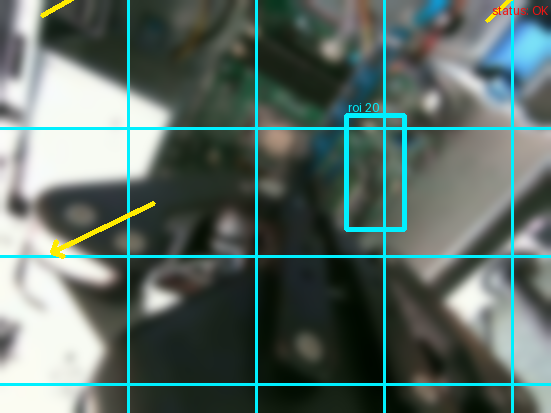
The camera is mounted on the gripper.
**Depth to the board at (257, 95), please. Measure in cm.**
35.2 centimetres or so.

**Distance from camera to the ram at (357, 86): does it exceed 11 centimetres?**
Yes

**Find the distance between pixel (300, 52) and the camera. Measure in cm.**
It's about 32.4 centimetres away.

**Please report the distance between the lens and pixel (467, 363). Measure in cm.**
Somewhere near 8.6 centimetres.

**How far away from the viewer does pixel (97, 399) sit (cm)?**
Estimated at 5.0 centimetres.

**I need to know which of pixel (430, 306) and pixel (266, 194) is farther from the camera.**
Pixel (266, 194), I'd say.

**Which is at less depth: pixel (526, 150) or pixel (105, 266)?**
It looks like pixel (105, 266) is nearer.

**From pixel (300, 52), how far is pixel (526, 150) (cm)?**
~21.3 centimetres

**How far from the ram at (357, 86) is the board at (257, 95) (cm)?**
I'd say 21.1 centimetres.

